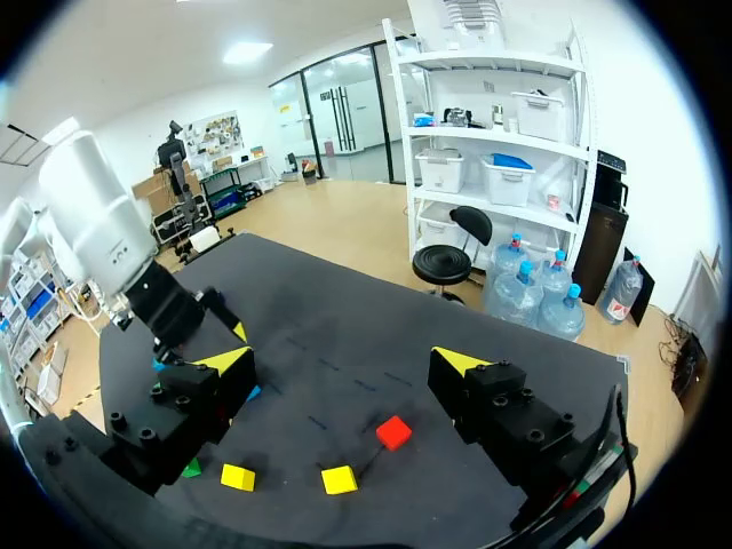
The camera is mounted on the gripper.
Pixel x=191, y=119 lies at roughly 2.80 m from the camera.
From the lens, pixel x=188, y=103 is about 2.64 m away.
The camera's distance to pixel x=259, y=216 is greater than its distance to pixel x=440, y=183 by 1.76 m.
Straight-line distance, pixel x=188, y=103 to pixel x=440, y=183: 4.14 m.
